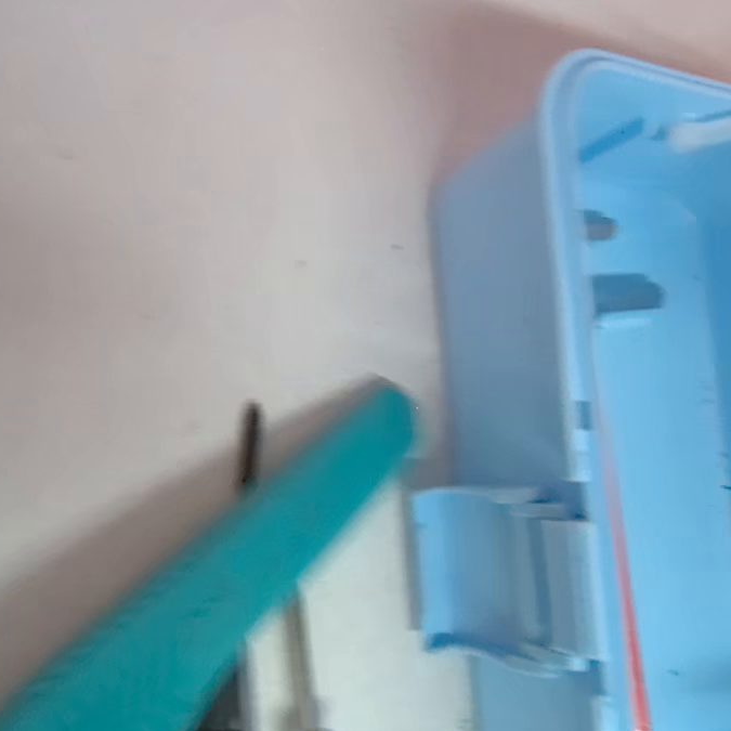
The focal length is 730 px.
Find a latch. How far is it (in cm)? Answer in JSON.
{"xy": [469, 583], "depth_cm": 22.5}
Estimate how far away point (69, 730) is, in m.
0.15
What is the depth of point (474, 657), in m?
0.24
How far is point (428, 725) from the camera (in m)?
0.23
